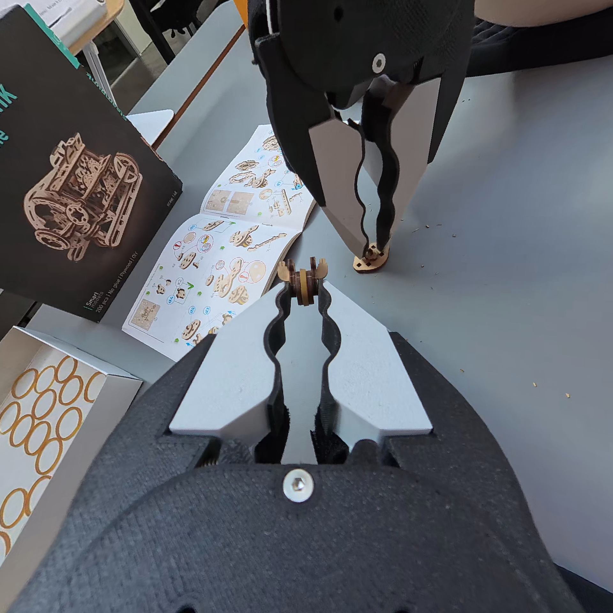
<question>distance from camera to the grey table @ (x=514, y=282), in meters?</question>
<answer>0.168 m</answer>
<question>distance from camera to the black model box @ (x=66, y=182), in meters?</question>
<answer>0.228 m</answer>
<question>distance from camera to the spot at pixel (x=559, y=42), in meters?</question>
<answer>0.222 m</answer>
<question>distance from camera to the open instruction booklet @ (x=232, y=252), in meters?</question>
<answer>0.242 m</answer>
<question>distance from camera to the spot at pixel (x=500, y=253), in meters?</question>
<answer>0.178 m</answer>
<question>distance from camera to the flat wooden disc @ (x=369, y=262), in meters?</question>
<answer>0.203 m</answer>
